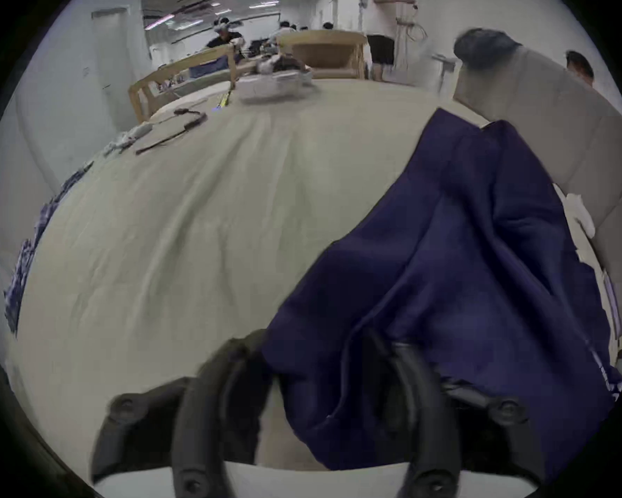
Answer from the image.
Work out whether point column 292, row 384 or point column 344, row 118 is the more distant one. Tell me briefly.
My answer is point column 344, row 118.
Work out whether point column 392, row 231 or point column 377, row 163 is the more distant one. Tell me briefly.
My answer is point column 377, row 163.
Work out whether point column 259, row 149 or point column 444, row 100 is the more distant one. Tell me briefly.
My answer is point column 444, row 100.
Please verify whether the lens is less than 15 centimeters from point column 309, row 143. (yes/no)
No.
